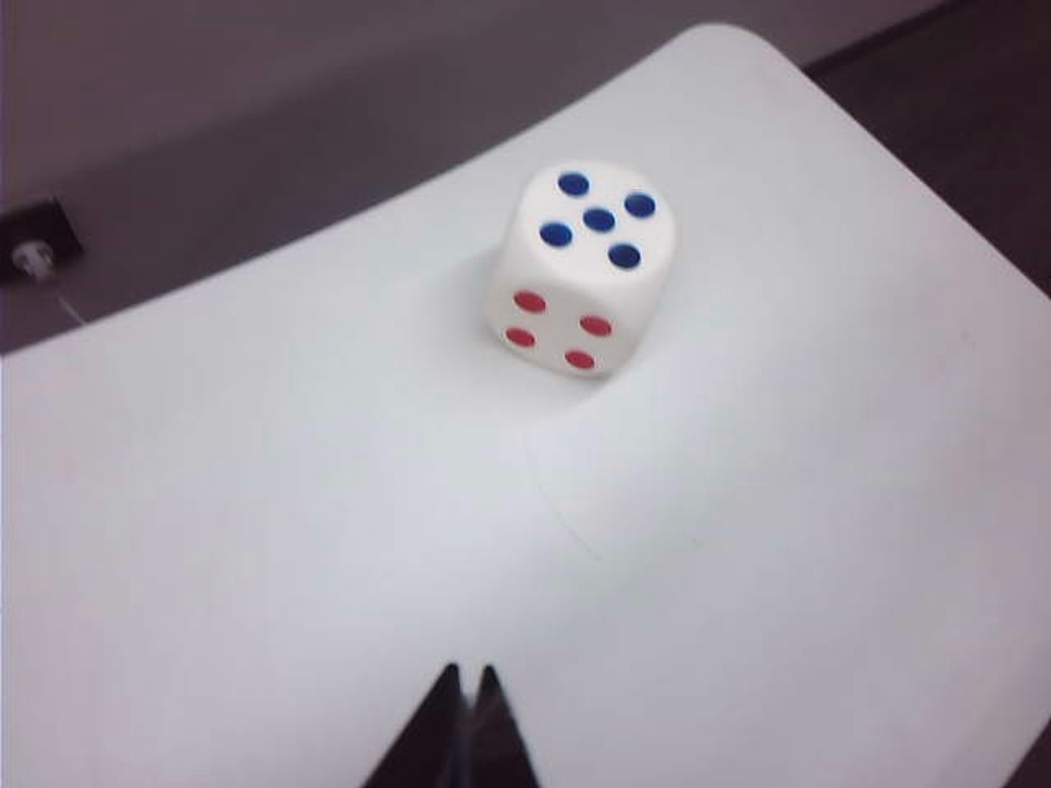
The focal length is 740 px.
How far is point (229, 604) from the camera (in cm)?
32.4
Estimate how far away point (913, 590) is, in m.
0.389
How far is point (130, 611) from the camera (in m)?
0.315
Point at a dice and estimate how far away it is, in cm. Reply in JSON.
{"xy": [588, 245], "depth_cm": 34.7}
